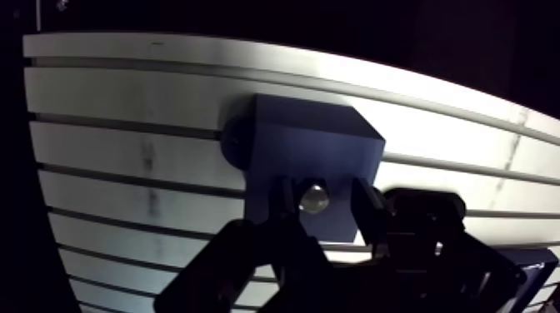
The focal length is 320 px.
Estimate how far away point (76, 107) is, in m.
0.229
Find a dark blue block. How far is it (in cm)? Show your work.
Location: (317, 142)
Edges: (251, 161), (373, 178)
Size in pixels = √((373 − 251)² + (178 − 161)²) = 123 px
Actual size ≈ 7.3 cm
Depth = focal length × actual size / size in pixels = 320 × 7.3 / 123 = 19.0 cm
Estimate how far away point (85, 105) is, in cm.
22.9
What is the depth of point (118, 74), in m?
0.220
